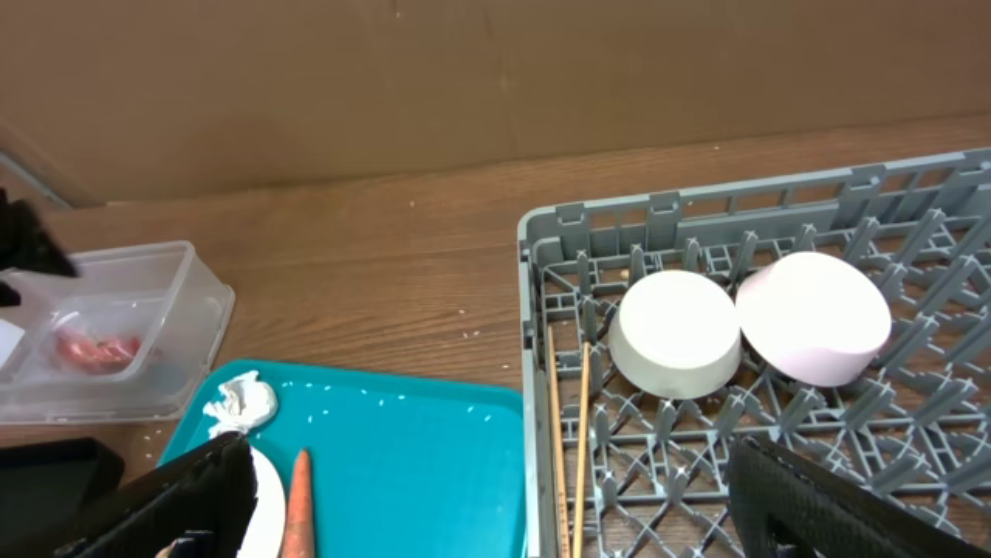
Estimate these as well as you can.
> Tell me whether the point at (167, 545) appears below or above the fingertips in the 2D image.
below
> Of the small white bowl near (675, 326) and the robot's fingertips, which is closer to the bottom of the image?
the robot's fingertips
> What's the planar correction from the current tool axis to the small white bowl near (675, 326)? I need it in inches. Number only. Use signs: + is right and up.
[6.1, -5.7]
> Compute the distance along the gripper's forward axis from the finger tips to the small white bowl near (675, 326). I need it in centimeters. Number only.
30.1
